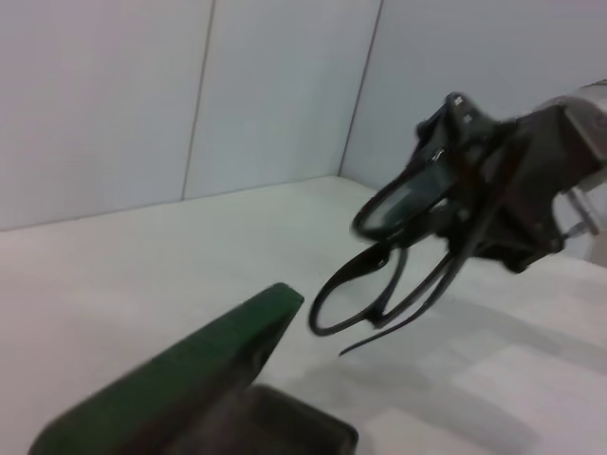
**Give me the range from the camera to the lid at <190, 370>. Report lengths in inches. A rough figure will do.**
8 inches

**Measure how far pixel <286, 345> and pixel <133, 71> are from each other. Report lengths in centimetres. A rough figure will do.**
28 centimetres

